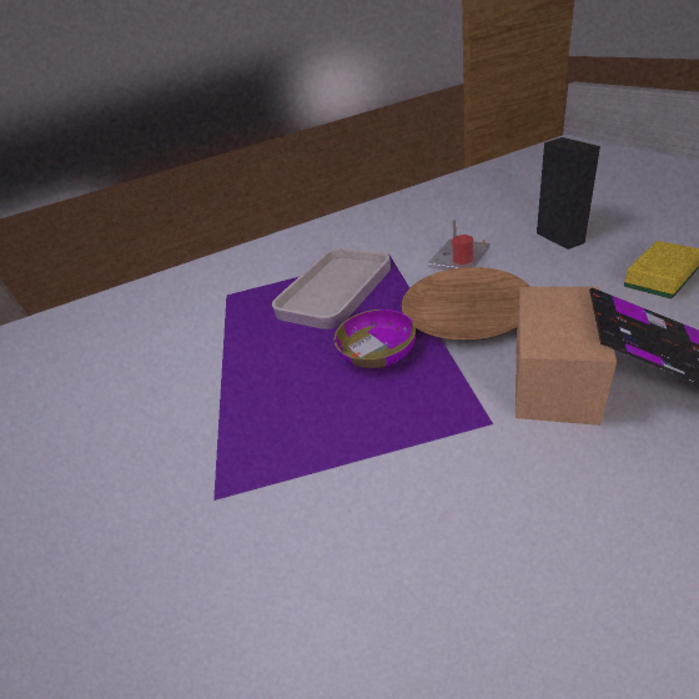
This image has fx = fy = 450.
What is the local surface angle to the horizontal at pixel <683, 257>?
About 0°
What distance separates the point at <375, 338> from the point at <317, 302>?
About 6.0 inches
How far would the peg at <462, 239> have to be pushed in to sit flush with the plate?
About 1.4 inches
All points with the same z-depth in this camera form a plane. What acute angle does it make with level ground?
About 52°
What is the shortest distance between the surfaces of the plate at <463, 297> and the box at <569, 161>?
About 5.1 inches
